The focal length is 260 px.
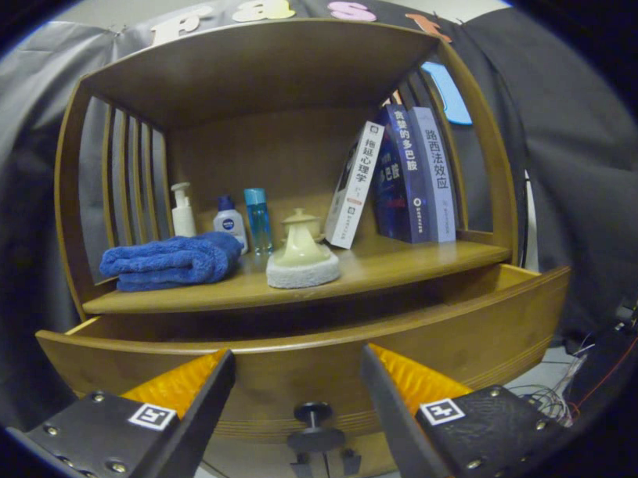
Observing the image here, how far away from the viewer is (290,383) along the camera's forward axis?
138mm

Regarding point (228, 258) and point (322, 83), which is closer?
point (228, 258)

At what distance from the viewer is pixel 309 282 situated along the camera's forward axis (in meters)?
0.237

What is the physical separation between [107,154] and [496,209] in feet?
1.915

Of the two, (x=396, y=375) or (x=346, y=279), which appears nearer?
(x=396, y=375)

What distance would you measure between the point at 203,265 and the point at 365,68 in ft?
1.592

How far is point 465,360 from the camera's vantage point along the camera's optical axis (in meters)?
0.151

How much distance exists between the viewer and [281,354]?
0.451 feet

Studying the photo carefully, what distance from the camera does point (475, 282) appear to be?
30.8 cm

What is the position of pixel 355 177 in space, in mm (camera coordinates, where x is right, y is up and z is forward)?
(63, 118, 418)

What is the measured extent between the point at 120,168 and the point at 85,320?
29.8 centimetres

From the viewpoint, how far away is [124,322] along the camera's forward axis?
0.244 meters

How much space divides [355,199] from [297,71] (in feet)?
0.999

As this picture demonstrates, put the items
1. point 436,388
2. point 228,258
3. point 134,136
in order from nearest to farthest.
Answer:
point 436,388
point 228,258
point 134,136

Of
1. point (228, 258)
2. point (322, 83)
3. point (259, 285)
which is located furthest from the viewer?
point (322, 83)

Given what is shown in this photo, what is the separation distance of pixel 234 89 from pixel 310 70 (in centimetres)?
15.6

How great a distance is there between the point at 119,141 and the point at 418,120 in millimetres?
521

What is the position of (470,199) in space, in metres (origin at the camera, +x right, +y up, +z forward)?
(0.477, 0.150, 0.699)

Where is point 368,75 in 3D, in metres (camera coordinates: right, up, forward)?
(0.108, 0.385, 0.414)

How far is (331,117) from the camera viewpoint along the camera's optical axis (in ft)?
1.932

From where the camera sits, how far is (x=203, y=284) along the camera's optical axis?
0.941 ft

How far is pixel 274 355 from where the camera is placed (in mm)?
137

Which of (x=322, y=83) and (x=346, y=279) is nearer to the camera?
(x=346, y=279)
